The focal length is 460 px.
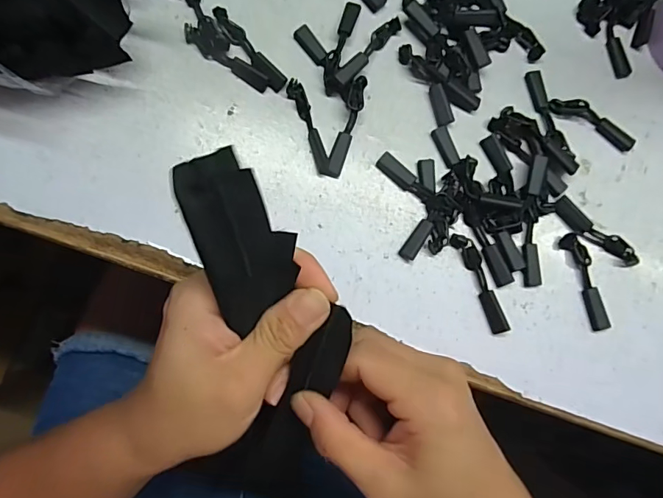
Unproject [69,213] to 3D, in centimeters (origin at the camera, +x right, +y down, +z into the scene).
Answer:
(-14.1, -1.9, 24.4)

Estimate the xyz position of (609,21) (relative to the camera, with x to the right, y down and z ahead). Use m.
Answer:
(0.170, -0.139, 0.286)

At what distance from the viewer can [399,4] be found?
0.915 feet

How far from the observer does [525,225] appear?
265mm

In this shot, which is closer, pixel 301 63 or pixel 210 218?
pixel 210 218

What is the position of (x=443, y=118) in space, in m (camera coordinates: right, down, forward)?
(0.065, -0.076, 0.270)

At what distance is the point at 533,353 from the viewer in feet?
0.85

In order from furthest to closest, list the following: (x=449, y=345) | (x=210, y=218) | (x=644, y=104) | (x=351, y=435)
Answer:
(x=644, y=104) → (x=449, y=345) → (x=351, y=435) → (x=210, y=218)

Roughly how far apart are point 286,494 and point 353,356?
0.582ft

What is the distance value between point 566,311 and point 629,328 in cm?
3.8

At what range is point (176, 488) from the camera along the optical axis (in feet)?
0.96

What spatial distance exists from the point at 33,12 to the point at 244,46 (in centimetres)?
10.4

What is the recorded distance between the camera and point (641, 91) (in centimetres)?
28.4

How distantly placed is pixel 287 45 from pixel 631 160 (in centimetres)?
21.5

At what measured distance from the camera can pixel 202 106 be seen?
0.858ft

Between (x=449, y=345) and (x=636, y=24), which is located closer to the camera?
(x=449, y=345)

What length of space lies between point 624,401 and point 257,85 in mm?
272

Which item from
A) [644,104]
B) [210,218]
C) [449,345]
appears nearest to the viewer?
[210,218]

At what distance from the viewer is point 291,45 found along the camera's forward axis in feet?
0.89

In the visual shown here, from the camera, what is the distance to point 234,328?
18.6 cm

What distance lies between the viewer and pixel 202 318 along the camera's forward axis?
18.2 cm

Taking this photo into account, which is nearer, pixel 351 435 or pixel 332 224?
pixel 351 435

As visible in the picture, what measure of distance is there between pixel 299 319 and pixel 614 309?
0.19 metres
